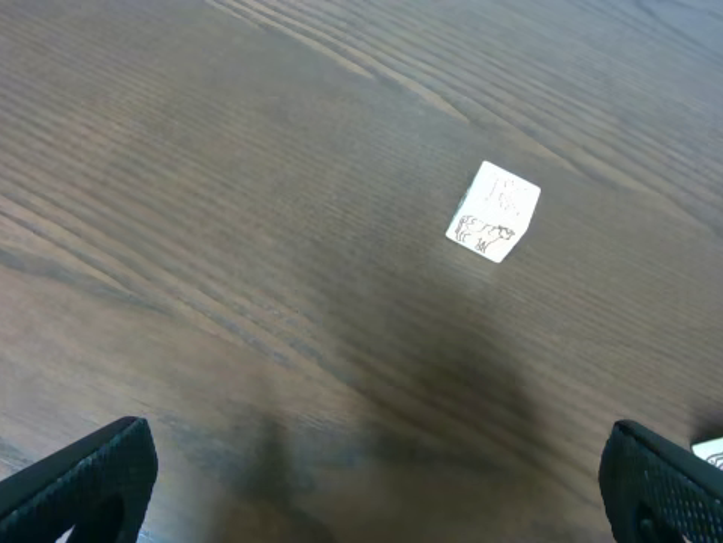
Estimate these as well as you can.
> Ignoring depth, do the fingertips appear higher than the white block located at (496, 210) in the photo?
No.
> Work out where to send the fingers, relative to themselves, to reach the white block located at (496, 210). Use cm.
The move is 5.5 centimetres right, 0.1 centimetres up and 13.7 centimetres forward.
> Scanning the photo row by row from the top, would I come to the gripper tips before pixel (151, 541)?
Yes.
